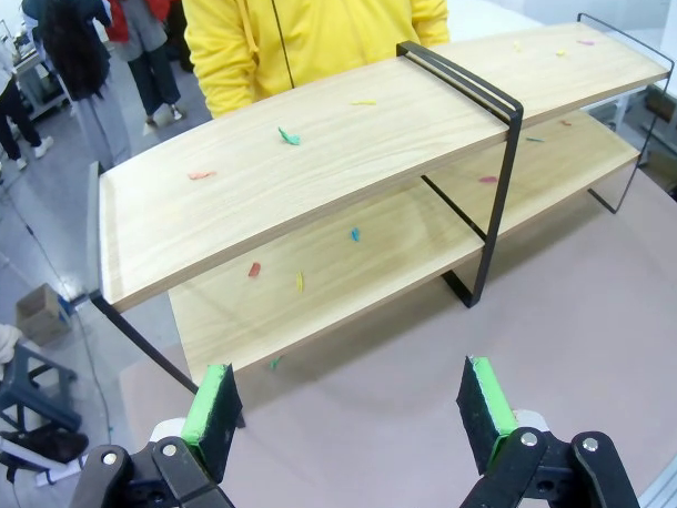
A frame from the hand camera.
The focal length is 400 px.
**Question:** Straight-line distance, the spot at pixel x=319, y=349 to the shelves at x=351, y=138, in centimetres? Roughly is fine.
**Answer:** ~36 cm

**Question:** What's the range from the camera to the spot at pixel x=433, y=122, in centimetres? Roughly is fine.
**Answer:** ~37 cm

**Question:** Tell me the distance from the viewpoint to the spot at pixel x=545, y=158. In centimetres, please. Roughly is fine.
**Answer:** ~58 cm

